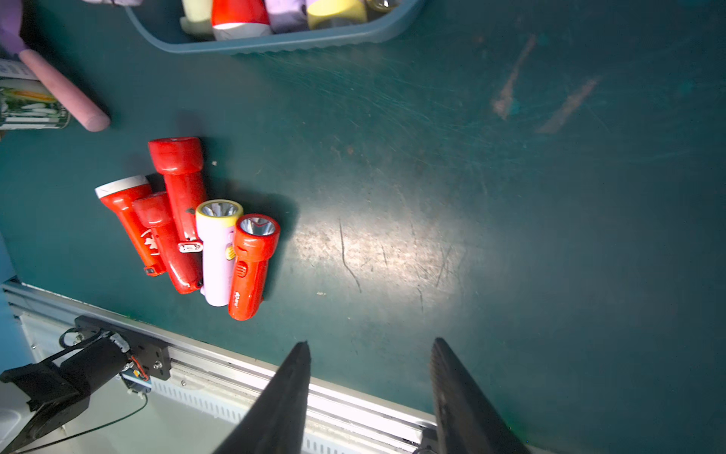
Question: If the end effector wanted to touch the end red flashlight at column 177, row 159, how should it shift along each of its own axes in inches? Round it.
Answer: 8 inches to the left, then 1 inch up, then 8 inches forward

